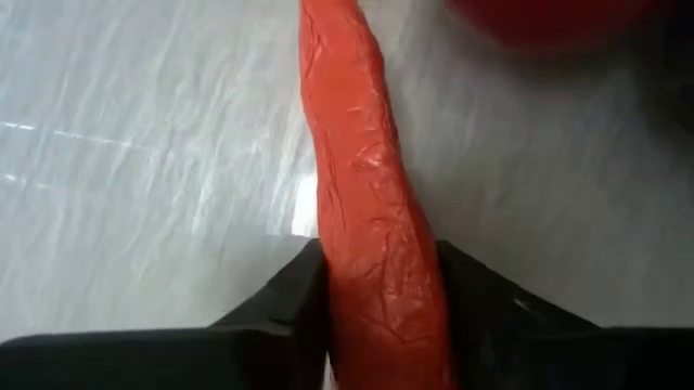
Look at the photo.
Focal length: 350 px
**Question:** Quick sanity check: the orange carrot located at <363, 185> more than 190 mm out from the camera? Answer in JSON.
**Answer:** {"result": false}

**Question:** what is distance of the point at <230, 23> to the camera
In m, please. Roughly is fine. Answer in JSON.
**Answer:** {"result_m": 0.12}

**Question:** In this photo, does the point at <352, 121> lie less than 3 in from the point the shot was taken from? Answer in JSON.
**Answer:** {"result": false}

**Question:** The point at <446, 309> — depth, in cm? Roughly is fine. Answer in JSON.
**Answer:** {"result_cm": 8}

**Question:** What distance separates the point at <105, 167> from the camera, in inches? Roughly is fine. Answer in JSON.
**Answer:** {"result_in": 5}

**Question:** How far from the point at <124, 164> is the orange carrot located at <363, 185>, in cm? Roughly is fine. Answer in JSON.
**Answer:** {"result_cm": 9}

